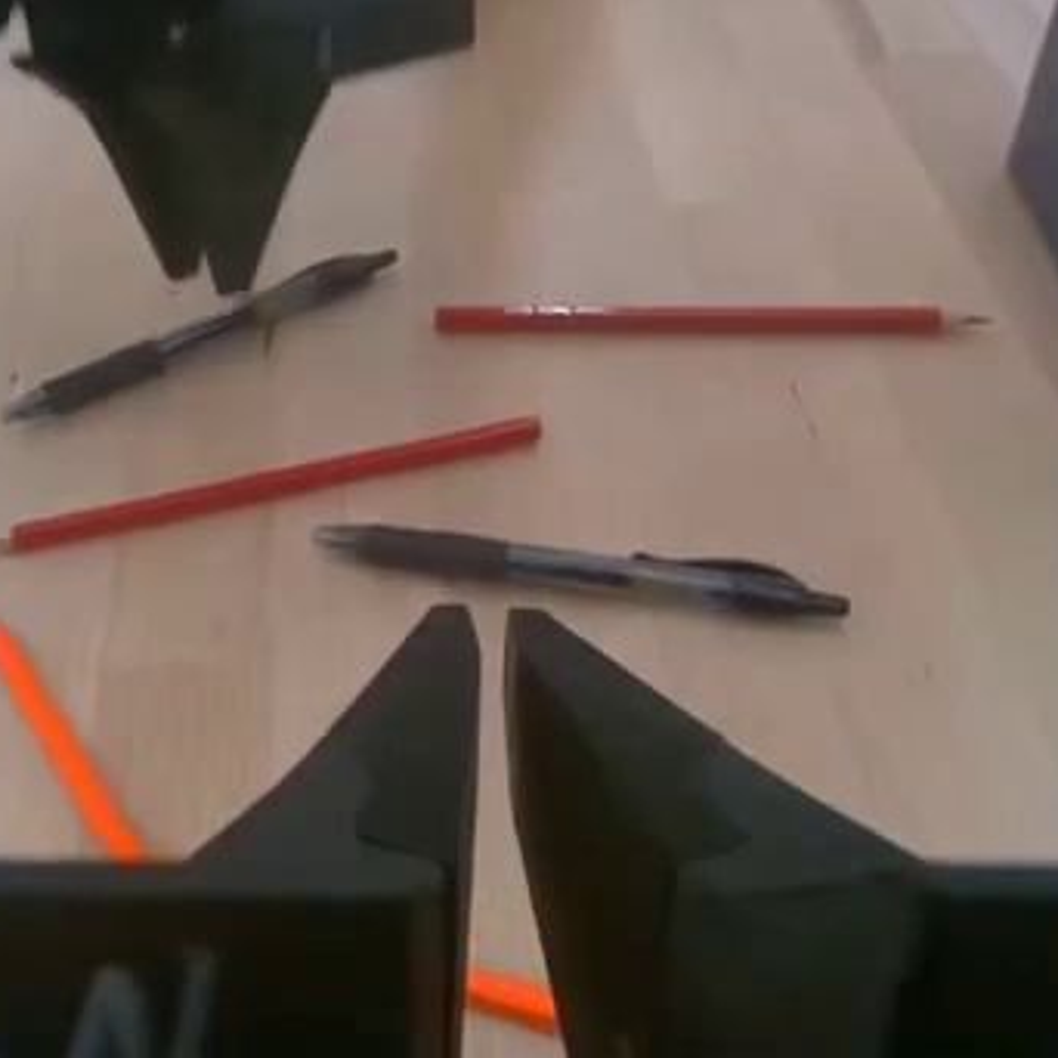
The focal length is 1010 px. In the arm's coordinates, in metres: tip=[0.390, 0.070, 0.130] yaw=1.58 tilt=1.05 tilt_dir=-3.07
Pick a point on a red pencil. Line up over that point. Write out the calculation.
Red pencil: at (258, 487)
Where the gripper would land: (524, 991)
Error right in the picture ≈ -0.069 m
Error up in the picture ≈ 0.139 m
Picture right, in the arm's axes = (cos(yaw), sin(yaw)) = (cos(1.58), sin(1.58)) = (-0.009, 1.000)
Picture up, in the arm's axes = (-sin(yaw), cos(yaw)) = (-1.000, -0.009)
Move = error right × picture right + error up × picture up = -0.069 × (-0.009, 1.000) + 0.139 × (-1.000, -0.009) = (-0.138, -0.070) m
Target = tip + move = (0.390, 0.070) + (-0.138, -0.070) = (0.252, 0.000) m
Distance to move = √((-0.138)² + (-0.070)²) = 0.155 m
Lined up before moving (within 0.02 m)? 0.155 ≥ 0.02, so no
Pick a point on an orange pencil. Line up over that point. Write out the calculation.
Orange pencil: at (511, 997)
Where the gripper would land: (524, 991)
Error right in the picture ≈ -0.003 m
Error up in the picture ≈ -0.002 m
Picture right, in the arm's axes = (cos(yaw), sin(yaw)) = (cos(1.58), sin(1.58)) = (-0.009, 1.000)
Picture up, in the arm's axes = (-sin(yaw), cos(yaw)) = (-1.000, -0.009)
Move = error right × picture right + error up × picture up = -0.003 × (-0.009, 1.000) + (-0.002) × (-1.000, -0.009) = (0.002, -0.003) m
Target = tip + move = (0.390, 0.070) + (0.002, -0.003) = (0.392, 0.067) m
Distance to move = √(0.002² + (-0.003)²) = 0.004 m
Lined up before moving (within 0.02 m)? 0.004 < 0.02, so yes
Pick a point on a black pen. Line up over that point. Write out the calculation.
Black pen: at (737, 583)
Where the gripper would land: (524, 991)
Error right in the picture ≈ 0.063 m
Error up in the picture ≈ 0.096 m
Picture right, in the arm's axes = (cos(yaw), sin(yaw)) = (cos(1.58), sin(1.58)) = (-0.009, 1.000)
Picture up, in the arm's axes = (-sin(yaw), cos(yaw)) = (-1.000, -0.009)
Move = error right × picture right + error up × picture up = 0.063 × (-0.009, 1.000) + 0.096 × (-1.000, -0.009) = (-0.097, 0.062) m
Target = tip + move = (0.390, 0.070) + (-0.097, 0.062) = (0.293, 0.132) m
Distance to move = √((-0.097)² + 0.062²) = 0.115 m
Lined up before moving (within 0.02 m)? 0.115 ≥ 0.02, so no
